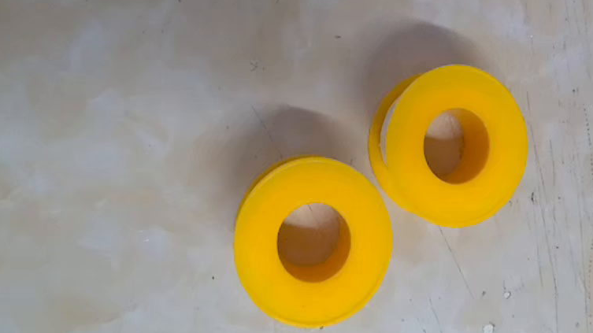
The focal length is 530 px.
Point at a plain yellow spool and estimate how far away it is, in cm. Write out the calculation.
Pixel: (309, 297)
Edge pixels: (313, 157), (313, 327)
Size in pixels = 327 - 157 = 170 px
Actual size ≈ 5.7 cm
Distance = focal length · actual size / size in pixels = 530 · 5.7 / 170 = 17.8 cm
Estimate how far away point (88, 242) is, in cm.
19.8
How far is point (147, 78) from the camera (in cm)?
20.1
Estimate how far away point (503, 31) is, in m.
0.23
